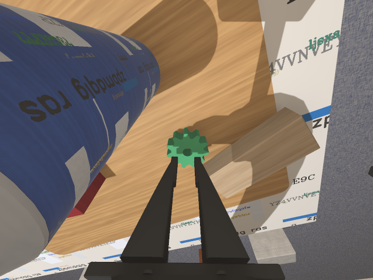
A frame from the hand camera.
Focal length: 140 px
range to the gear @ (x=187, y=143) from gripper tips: 18 millimeters.
